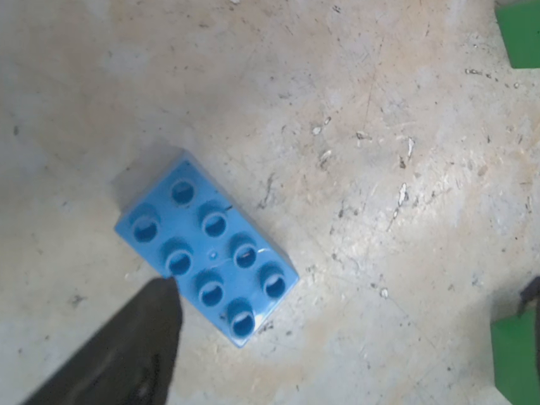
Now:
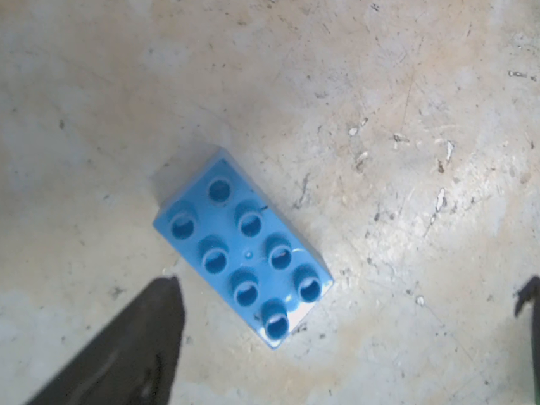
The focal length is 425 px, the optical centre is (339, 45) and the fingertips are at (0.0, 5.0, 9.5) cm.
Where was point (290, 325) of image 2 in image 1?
[257, 323]
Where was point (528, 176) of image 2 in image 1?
[485, 169]
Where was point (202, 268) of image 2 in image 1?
[165, 271]
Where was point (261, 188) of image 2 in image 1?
[226, 189]
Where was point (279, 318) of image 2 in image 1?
[245, 317]
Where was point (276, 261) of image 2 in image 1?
[241, 260]
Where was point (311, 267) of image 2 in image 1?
[276, 265]
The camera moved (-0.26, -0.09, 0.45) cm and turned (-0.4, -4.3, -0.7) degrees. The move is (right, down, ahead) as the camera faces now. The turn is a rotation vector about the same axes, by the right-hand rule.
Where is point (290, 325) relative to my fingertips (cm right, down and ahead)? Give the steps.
In image 1: (257, 323)
Lens distortion: small
With the camera's turn undone = (257, 323) rotated by (0.4, 4.3, 0.7) degrees = (287, 315)
Disparity in y = 315 - 325 = -10 px
Pixels from centre = 315 - 45 = 270 px
Depth = (focal length * move down - pixels from centre * move ahead) / disparity = (425 * (-0.09) - 270 * 0.45) / (-10) = (-38.25 - 121.5) / (-10) = -159.75 / (-10) = 16.0 cm
Right of the camera: about -1.8 cm
Down from the camera: about 9.9 cm
From the fingertips = (right, down, depth) - fingertips = (-1.8, 9.9, 16.0) - (0.0, 5.0, 9.5) = (-1.8, 4.9, 6.5) cm
Would closing now pinch that exact spot? no
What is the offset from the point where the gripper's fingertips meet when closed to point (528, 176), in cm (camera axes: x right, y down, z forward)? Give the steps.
In image 1: (485, 169)
Lens distortion: small
With the camera's turn undone = (485, 169) rotated by (0.4, 4.3, 0.7) degrees = (520, 171)
Disparity in x = 520 - 528 = -8 px, too small to triangulate
Depth by eye: about 20.5 cm
Right of the camera: about 9.1 cm
Down from the camera: about 5.9 cm
From the fingertips = (right, down, depth) - fingertips = (9.1, 5.9, 20.5) - (0.0, 5.0, 9.5) = (9.1, 0.9, 11.0) cm
Would closing now pinch that exact spot? no
